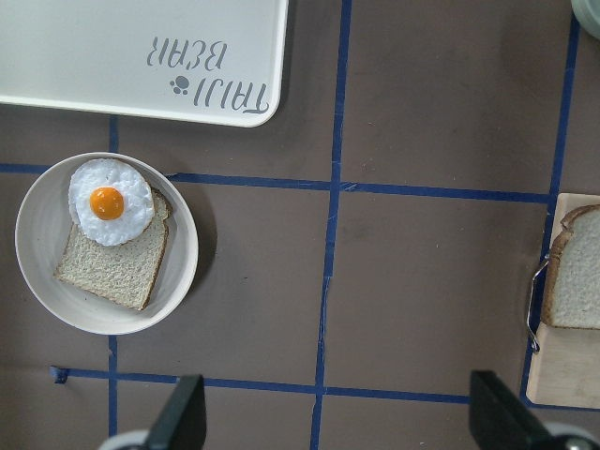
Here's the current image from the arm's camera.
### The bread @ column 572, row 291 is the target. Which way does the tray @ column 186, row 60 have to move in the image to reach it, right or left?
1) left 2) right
2

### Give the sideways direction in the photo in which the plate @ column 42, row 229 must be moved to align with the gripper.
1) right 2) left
1

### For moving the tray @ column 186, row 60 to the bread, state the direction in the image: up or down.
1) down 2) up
1

